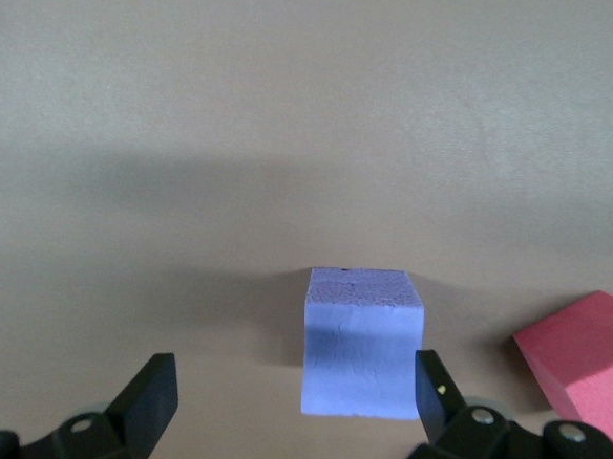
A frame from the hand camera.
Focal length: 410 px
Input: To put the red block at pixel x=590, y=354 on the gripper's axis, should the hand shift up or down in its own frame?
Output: down
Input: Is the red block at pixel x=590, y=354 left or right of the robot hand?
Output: right
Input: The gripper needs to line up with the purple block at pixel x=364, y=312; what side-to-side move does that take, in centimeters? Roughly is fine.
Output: 3 cm to the right
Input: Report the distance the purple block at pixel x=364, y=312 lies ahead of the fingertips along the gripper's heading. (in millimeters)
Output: 33 mm
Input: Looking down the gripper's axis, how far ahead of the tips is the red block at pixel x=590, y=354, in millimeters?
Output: 42 mm
